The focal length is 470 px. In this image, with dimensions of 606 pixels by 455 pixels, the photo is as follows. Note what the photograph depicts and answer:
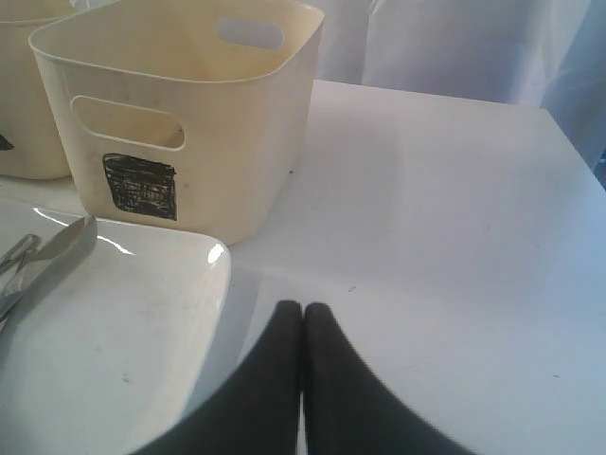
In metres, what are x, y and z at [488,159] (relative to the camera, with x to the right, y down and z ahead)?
(0.218, -0.055, 0.550)

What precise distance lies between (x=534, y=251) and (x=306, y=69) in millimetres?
255

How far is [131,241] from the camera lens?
0.360 metres

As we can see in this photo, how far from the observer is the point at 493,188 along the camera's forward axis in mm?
498

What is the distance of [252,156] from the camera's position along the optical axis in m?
0.338

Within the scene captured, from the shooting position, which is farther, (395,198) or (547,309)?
(395,198)

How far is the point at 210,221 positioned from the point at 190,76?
23.0 centimetres

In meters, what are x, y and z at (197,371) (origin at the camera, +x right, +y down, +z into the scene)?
(-0.061, 0.096, 0.275)

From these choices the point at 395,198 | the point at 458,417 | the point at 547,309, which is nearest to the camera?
the point at 458,417

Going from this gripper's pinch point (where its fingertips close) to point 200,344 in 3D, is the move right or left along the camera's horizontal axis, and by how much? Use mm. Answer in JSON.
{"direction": "left", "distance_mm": 64}

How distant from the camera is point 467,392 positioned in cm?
29.3

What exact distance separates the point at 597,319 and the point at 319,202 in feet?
0.802

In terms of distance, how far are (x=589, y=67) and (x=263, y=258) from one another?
0.592 m

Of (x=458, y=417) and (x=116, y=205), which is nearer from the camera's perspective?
(x=458, y=417)

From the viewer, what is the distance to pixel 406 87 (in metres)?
0.747

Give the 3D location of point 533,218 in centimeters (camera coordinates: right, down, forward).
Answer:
(22.4, 1.1, 45.6)

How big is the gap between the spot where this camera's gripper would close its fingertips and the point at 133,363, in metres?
0.207

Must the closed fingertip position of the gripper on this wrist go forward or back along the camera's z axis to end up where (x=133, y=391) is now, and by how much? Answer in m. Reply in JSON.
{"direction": "forward", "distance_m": 0.153}

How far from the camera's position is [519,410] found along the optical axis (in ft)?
0.934

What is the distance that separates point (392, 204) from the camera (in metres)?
0.461

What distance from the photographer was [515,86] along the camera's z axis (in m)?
0.717

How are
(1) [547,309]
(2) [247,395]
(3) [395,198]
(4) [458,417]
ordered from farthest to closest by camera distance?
(3) [395,198], (1) [547,309], (4) [458,417], (2) [247,395]

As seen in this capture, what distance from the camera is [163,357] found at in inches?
11.52

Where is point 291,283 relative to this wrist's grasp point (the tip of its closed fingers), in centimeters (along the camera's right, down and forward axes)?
(-0.8, 2.8, 24.1)

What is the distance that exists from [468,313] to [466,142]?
296 mm

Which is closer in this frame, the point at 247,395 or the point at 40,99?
the point at 247,395

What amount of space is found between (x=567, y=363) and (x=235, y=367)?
0.221m
